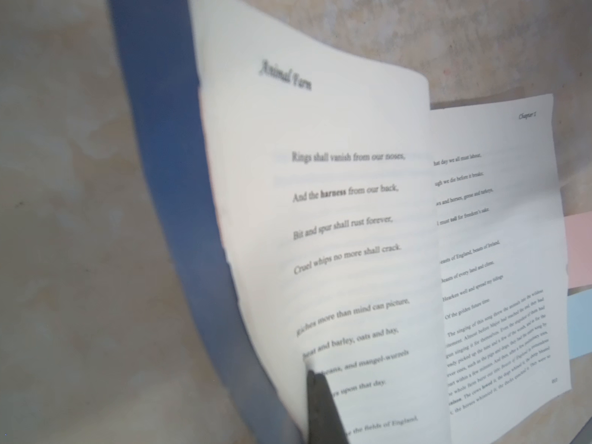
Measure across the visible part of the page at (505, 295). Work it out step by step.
Physical span: about 21.2 cm
Opposite edges: (493, 104), (514, 425)
Apparent span = sqrt((514 - 493)^2 + (425 - 104)^2) = 322 px
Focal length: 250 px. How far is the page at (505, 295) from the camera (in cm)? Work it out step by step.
Depth = focal length * physical span / apparent span = 250 * 21.2 / 322 = 16.5 cm
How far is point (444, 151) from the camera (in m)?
0.142
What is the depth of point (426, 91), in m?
0.142
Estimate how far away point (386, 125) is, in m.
0.126
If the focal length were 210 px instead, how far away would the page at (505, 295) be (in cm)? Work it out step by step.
Depth = focal length * physical span / apparent span = 210 * 21.2 / 322 = 13.8 cm
